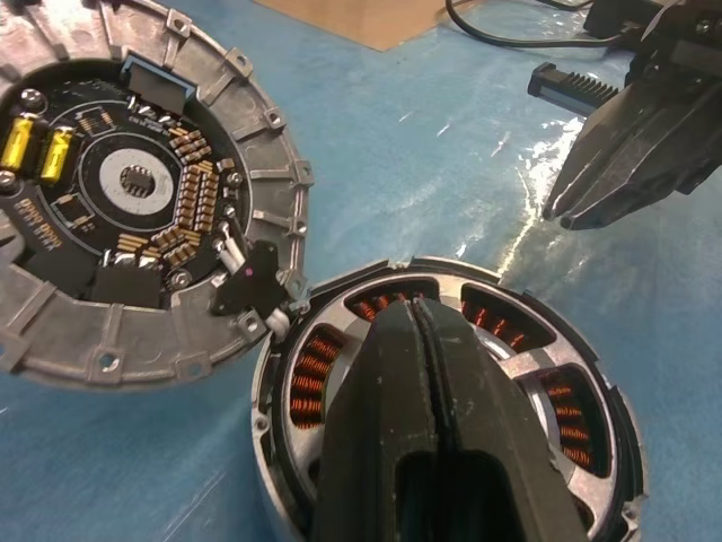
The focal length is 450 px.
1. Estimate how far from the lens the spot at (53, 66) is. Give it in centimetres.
8.9 centimetres
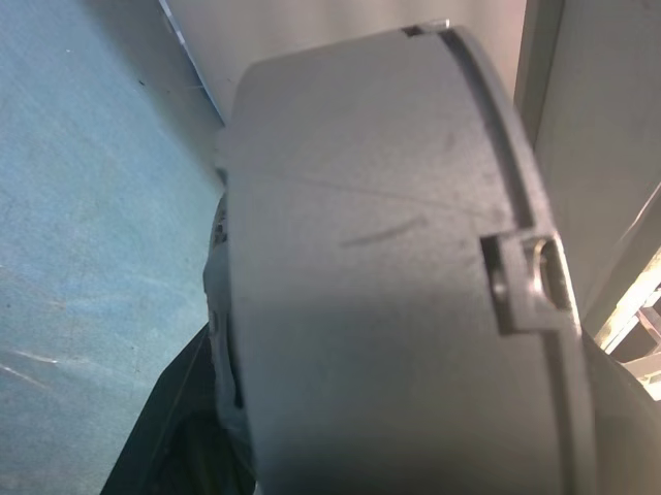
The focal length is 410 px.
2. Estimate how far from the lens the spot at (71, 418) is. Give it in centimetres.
16.5 centimetres
